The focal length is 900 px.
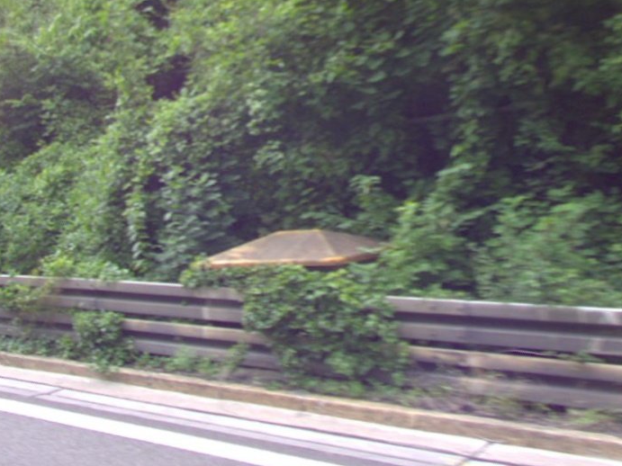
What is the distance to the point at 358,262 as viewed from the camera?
7305 millimetres

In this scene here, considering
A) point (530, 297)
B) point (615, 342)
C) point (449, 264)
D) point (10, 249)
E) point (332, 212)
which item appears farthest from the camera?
point (10, 249)

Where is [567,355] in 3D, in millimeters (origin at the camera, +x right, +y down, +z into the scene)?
(1690, 798, 6241)

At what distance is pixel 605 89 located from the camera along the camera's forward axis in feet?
24.3

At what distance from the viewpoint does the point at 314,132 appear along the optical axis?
29.8ft

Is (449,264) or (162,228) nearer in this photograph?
(449,264)

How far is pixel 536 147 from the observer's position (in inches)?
325

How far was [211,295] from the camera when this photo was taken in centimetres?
792

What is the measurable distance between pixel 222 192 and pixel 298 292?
296cm

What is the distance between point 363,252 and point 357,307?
60 centimetres

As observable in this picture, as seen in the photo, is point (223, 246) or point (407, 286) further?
point (223, 246)

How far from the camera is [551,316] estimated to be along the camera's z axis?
20.4 ft

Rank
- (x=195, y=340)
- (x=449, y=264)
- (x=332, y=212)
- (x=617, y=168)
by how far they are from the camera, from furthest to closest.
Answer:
(x=332, y=212)
(x=195, y=340)
(x=617, y=168)
(x=449, y=264)

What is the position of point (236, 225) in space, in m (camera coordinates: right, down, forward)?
(-0.88, -0.08, 10.43)

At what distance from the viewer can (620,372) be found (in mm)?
5977

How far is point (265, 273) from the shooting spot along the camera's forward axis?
24.8 feet

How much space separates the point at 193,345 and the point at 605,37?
14.4 ft

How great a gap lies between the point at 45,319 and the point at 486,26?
17.2 feet

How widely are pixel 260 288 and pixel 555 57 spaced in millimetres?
3130

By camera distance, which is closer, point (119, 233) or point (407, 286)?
point (407, 286)

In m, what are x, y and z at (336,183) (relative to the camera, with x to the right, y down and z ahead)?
(0.23, -0.48, 9.06)

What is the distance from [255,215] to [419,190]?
178 centimetres

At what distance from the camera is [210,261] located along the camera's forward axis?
29.6 ft
